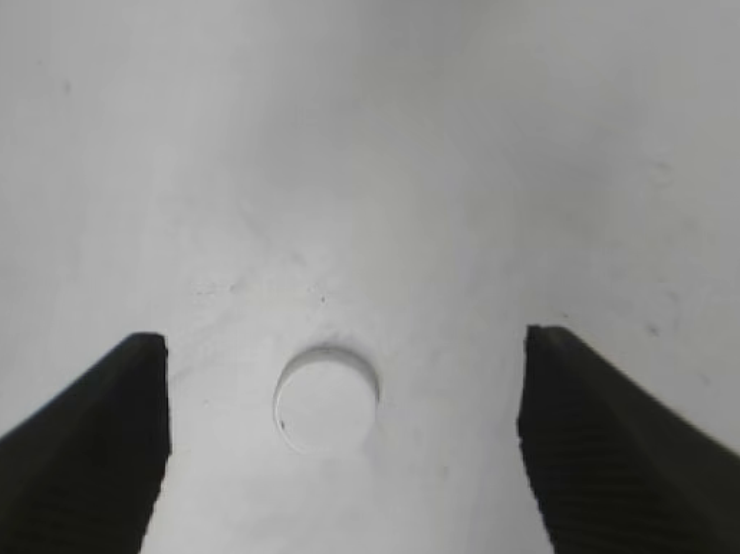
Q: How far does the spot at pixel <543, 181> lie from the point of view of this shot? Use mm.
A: 264mm.
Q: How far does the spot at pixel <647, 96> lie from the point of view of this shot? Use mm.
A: 258mm.
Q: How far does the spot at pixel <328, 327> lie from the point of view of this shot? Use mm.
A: 274mm.
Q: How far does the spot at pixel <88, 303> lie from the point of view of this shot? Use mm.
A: 269mm.
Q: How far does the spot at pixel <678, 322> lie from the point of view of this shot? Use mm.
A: 277mm.
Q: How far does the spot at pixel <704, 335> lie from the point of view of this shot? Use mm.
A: 278mm.
